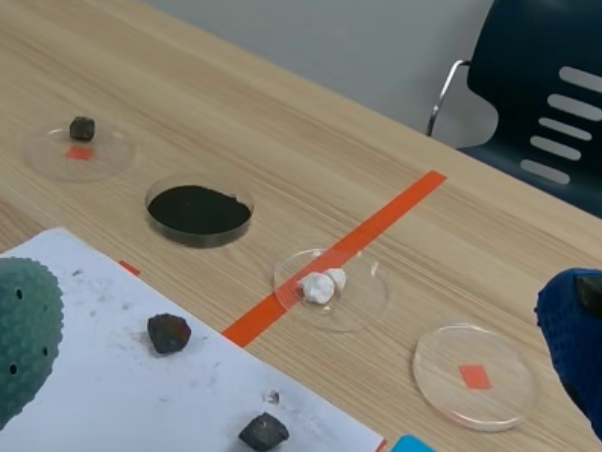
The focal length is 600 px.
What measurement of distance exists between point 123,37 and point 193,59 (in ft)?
0.314

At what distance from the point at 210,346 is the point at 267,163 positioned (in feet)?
0.793

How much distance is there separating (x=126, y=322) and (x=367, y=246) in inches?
8.24

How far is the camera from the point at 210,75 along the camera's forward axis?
72.7 centimetres

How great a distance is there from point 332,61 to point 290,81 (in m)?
0.633

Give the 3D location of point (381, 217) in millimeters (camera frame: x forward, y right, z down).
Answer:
(550, 75, -7)

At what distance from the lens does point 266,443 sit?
334mm

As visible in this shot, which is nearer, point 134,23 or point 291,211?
point 291,211

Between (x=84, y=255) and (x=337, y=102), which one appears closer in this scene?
(x=84, y=255)

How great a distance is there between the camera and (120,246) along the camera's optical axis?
47.2cm

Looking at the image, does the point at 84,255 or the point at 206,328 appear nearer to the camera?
the point at 206,328

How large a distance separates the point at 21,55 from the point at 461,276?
0.536 metres

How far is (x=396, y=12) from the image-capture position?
49.72 inches

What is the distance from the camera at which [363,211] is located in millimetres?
555

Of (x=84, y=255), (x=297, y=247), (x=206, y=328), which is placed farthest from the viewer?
(x=297, y=247)

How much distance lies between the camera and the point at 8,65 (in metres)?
0.672

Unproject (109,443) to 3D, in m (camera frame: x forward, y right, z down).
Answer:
(0.339, -0.109, 0.124)

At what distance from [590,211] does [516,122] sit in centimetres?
24.4

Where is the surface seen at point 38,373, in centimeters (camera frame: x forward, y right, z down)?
(10.5, -4.5, 2.6)

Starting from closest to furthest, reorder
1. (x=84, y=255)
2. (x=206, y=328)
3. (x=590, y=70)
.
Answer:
1. (x=206, y=328)
2. (x=84, y=255)
3. (x=590, y=70)

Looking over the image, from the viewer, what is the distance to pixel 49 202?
1.647ft

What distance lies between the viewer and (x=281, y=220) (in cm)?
52.7

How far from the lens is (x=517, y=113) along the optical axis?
122.6 centimetres
